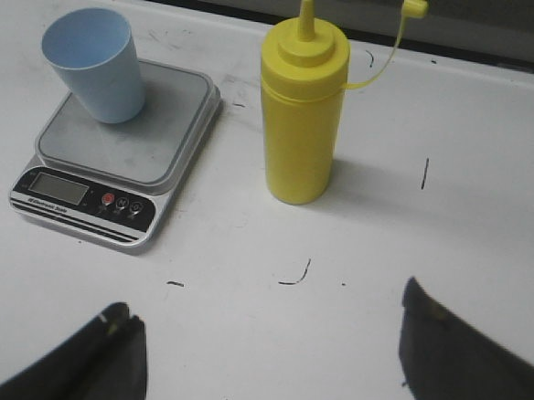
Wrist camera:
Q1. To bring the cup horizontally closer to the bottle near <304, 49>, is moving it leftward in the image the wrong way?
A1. yes

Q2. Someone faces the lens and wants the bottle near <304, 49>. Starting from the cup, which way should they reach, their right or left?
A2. left

